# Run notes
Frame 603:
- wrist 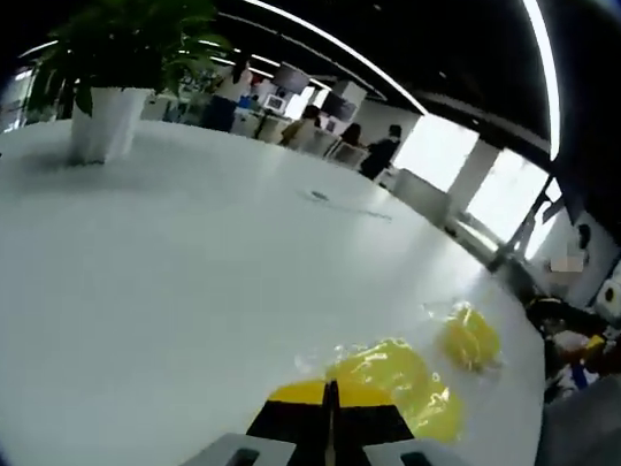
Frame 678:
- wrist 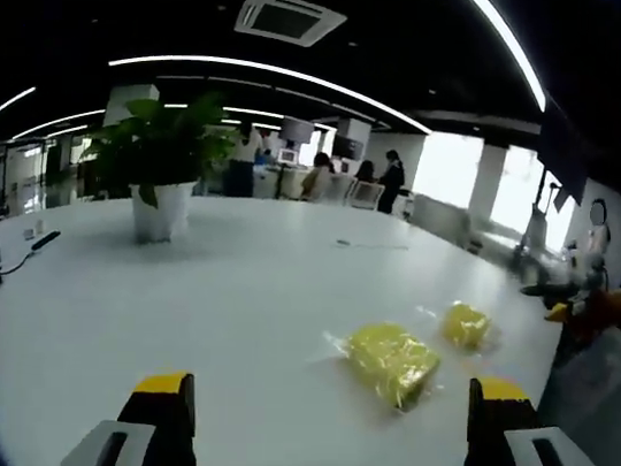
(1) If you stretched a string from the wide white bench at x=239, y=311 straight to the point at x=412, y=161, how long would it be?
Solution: 584.0 centimetres
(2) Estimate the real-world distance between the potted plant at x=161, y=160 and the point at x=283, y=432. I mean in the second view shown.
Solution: 46.7 centimetres
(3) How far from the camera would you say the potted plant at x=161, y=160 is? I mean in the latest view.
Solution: 38.9 centimetres
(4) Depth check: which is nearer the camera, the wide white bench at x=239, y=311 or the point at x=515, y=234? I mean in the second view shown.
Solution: The wide white bench at x=239, y=311
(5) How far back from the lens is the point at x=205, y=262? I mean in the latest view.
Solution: 41.2 centimetres
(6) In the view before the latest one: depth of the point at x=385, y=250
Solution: 42.7 centimetres
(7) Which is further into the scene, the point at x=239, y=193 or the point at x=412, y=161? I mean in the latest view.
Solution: The point at x=412, y=161
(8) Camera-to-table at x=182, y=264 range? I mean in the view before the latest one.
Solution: 19.2 centimetres
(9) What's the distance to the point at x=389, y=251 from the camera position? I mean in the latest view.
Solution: 69.6 centimetres
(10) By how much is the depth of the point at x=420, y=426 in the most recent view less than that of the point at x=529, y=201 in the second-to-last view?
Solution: 281.4 centimetres
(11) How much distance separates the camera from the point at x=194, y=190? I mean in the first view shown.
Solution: 32.3 centimetres
